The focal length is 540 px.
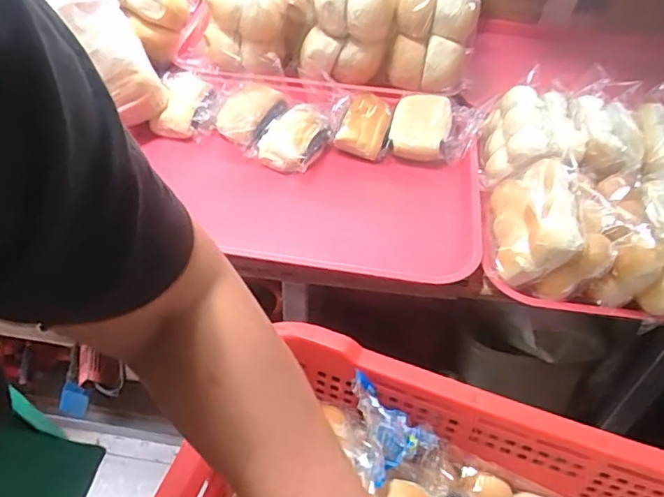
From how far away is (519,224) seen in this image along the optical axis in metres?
0.537

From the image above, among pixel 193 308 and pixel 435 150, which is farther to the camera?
pixel 435 150

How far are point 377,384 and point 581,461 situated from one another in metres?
0.183

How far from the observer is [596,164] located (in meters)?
0.572

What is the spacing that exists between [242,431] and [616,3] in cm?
107.3

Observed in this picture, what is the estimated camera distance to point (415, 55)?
0.734m

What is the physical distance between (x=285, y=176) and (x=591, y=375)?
0.578 meters

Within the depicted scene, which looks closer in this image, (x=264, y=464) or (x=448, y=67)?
(x=264, y=464)

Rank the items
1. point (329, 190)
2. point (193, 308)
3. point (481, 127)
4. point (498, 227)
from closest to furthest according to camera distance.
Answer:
point (193, 308) → point (498, 227) → point (329, 190) → point (481, 127)

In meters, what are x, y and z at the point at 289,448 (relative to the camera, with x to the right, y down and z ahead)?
(-0.023, 0.109, 0.293)

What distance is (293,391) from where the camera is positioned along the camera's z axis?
311 mm

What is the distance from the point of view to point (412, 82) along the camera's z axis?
0.749 meters

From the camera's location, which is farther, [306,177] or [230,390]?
[306,177]

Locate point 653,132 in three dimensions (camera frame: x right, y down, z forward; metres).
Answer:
(0.362, -0.130, 0.608)

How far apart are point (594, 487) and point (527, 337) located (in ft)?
1.330

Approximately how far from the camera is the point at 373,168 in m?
0.644

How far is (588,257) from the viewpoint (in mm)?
477

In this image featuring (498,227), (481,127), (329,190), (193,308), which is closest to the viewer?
(193,308)

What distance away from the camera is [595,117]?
612 millimetres

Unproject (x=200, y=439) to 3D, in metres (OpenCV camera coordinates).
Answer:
(-0.071, 0.104, 0.292)

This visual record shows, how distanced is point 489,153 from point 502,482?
372 millimetres

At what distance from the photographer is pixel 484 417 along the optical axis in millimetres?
465

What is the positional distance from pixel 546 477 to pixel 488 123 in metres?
0.414
